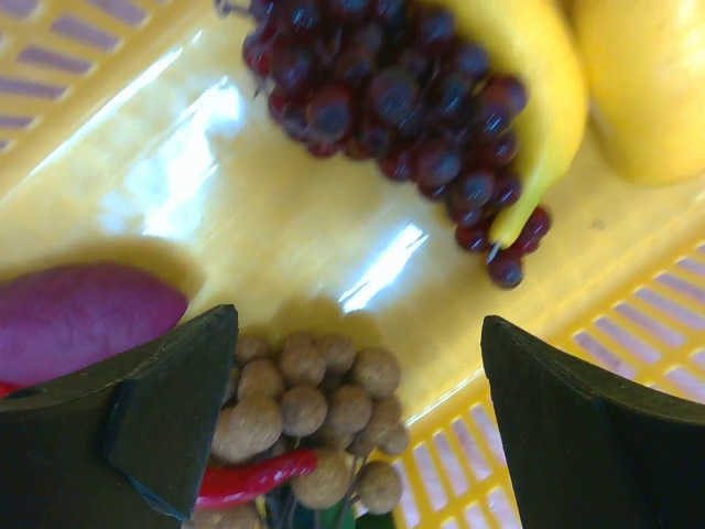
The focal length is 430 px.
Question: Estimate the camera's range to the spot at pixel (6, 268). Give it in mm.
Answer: around 203 mm

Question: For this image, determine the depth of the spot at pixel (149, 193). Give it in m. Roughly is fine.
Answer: around 0.20 m

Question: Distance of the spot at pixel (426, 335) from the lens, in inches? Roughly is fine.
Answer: around 10 in

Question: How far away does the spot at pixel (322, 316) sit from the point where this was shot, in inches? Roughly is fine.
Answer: around 9 in

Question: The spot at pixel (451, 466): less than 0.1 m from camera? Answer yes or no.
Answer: no

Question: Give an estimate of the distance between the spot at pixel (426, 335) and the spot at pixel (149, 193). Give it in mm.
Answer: around 166 mm

